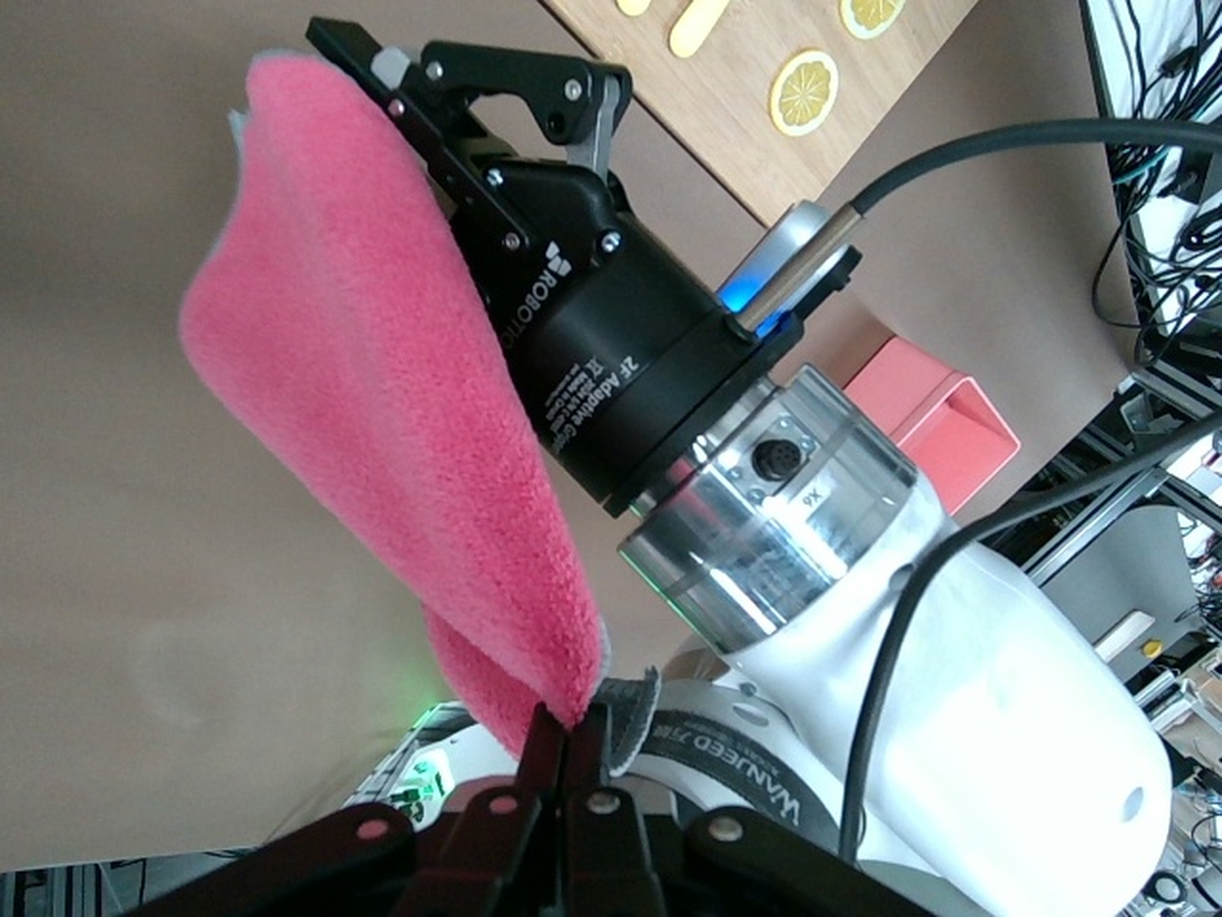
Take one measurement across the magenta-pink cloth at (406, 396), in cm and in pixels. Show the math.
True size ~ 6.2 cm
Endpoints: (278, 456), (500, 353)
Size in the image = sqrt((500 - 278)**2 + (456 - 353)**2) = 245 px
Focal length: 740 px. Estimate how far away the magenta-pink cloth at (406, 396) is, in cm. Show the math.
Depth = focal length * true size / size in the image = 740 * 6.2 / 245 = 18.7 cm
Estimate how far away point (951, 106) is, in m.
0.636
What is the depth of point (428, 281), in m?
0.172
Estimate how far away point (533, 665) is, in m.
0.151
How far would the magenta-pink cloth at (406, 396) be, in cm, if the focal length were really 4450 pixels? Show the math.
Depth = focal length * true size / size in the image = 4450 * 6.2 / 245 = 112.6 cm
